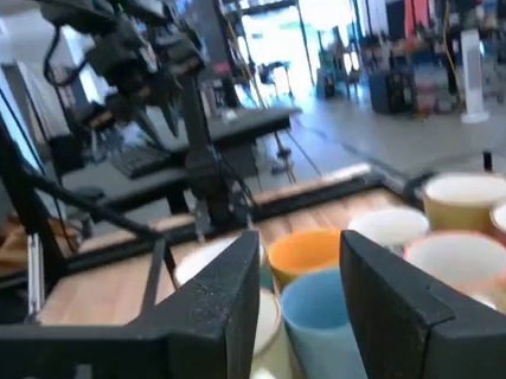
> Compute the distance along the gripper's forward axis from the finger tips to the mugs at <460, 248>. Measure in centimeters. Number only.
20.2
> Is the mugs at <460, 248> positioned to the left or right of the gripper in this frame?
right
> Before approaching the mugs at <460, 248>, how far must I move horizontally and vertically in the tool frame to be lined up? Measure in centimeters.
right: 16.2, down: 12.3
